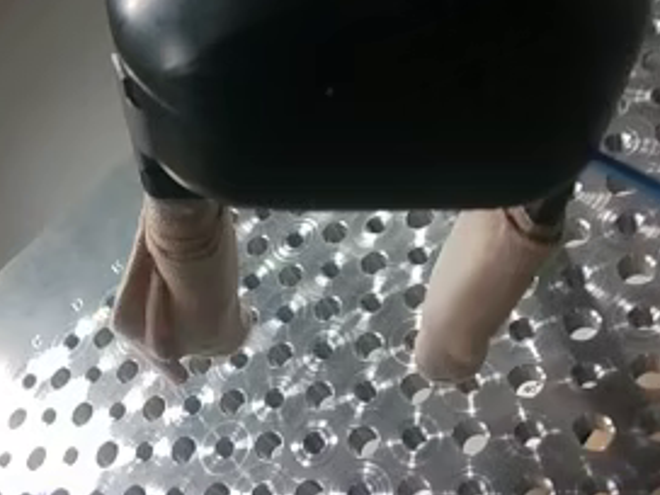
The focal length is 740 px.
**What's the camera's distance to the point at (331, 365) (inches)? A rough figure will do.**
About 8 in.

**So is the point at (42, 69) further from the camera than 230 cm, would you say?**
No.

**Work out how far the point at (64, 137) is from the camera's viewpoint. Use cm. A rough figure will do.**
About 159 cm.

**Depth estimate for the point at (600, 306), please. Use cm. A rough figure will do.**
About 19 cm.

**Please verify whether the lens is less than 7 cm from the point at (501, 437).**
No.

